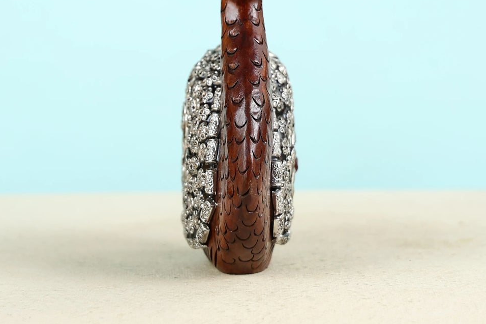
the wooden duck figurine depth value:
498 mm
